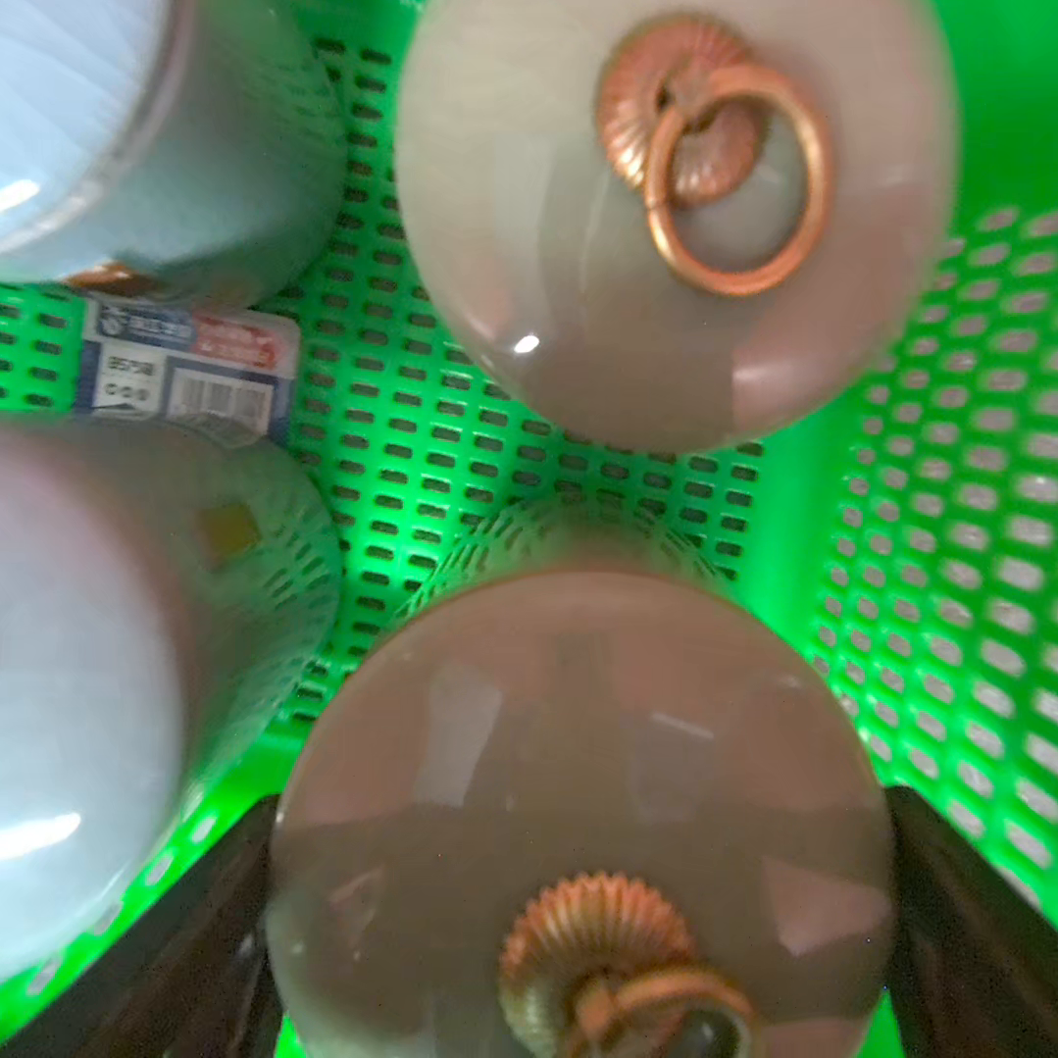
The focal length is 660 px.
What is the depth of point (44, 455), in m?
0.094
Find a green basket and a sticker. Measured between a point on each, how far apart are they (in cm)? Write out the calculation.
Green basket: at (1023, 540), depth ≈ 11.9 cm
Sticker: at (199, 369), depth ≈ 17.3 cm
Offset across the image ≈ 18.3 cm
Depth offset = 17.3 - 11.9 = 5.4 cm
Total distance = √(offset across the image² + depth offset²) = √(18.3² + 5.4²) = 19.1 cm
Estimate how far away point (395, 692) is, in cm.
7.8
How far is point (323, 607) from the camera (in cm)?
16.6
